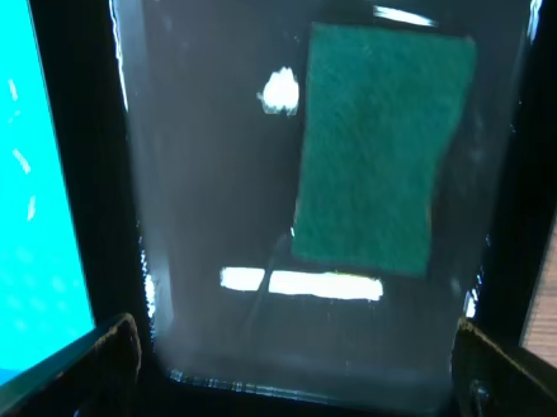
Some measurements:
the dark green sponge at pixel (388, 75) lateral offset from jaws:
right: 4 centimeters
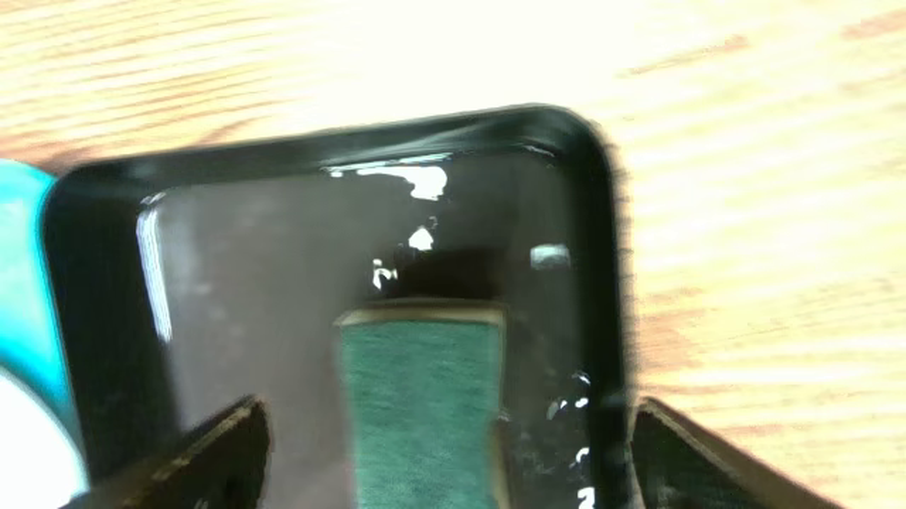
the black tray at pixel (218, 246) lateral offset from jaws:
left: 9 centimeters
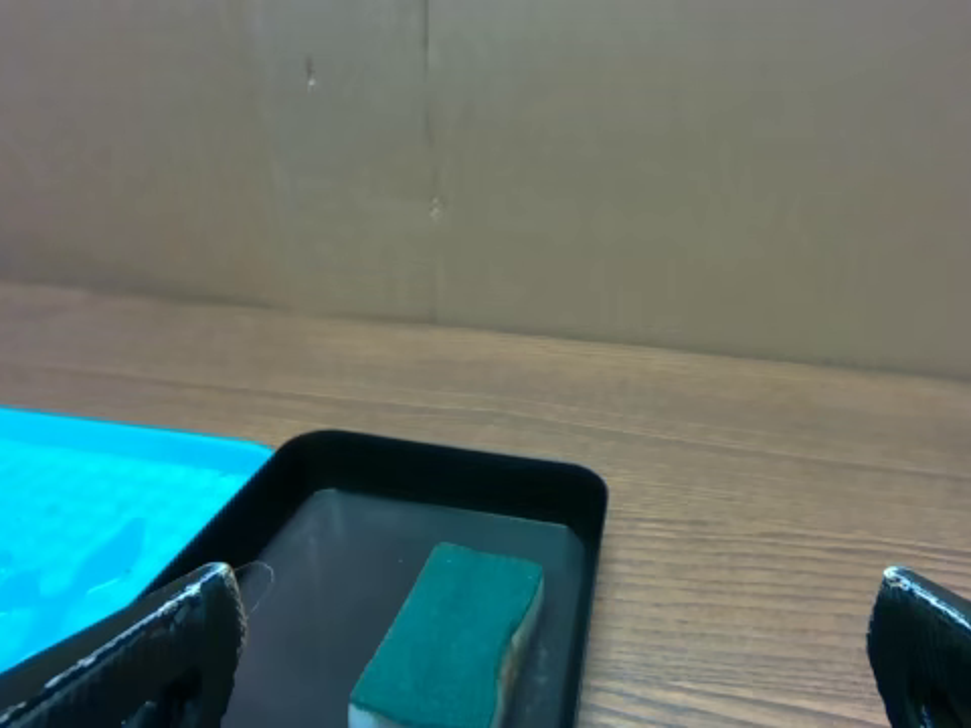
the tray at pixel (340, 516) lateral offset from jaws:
left: 12 centimeters
